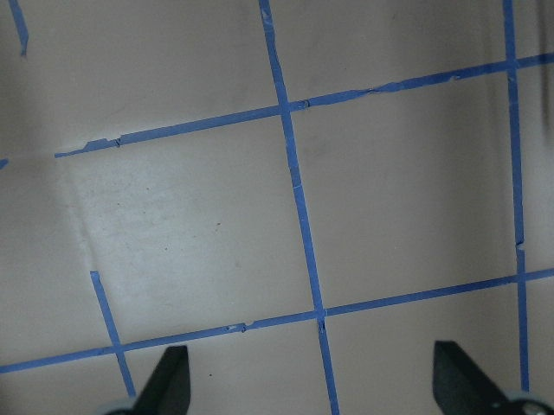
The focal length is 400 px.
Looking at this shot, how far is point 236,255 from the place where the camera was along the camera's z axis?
1.499 feet

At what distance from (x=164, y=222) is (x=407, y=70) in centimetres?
30.7

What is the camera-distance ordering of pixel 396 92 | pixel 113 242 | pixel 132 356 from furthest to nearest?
pixel 132 356 → pixel 113 242 → pixel 396 92

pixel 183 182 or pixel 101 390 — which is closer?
pixel 183 182

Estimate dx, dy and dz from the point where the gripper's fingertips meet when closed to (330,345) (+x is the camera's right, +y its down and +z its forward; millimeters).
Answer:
(48, 111, 326)

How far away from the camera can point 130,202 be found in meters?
0.441

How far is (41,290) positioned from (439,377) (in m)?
0.467

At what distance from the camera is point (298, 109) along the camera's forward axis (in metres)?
0.420

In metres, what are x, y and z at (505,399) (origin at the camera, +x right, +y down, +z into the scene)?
(0.063, 0.055, 0.111)

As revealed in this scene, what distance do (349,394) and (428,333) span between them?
0.126 metres

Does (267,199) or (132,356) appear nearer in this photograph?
(267,199)

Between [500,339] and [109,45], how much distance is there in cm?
55.4

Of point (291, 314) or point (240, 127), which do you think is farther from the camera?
point (291, 314)

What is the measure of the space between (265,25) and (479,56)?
221 mm

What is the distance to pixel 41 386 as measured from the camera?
493 millimetres

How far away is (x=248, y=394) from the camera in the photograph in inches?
19.68

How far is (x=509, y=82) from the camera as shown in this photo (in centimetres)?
41.6

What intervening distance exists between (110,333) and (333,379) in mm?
277

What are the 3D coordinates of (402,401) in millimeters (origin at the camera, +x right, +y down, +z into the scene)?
(153, 249, 505)

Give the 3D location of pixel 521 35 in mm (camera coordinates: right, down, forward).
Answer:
(244, -173, 406)

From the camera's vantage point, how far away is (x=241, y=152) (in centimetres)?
43.0

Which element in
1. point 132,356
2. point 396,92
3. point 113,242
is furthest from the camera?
point 132,356

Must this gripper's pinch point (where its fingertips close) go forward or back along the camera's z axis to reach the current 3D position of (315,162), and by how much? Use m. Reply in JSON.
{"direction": "forward", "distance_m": 0.274}

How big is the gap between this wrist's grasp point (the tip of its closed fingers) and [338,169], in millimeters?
297

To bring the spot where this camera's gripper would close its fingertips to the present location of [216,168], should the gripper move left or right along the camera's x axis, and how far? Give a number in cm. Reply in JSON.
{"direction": "left", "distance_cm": 8.1}

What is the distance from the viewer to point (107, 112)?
41.8cm

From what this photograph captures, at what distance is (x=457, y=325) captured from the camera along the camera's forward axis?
18.93 inches
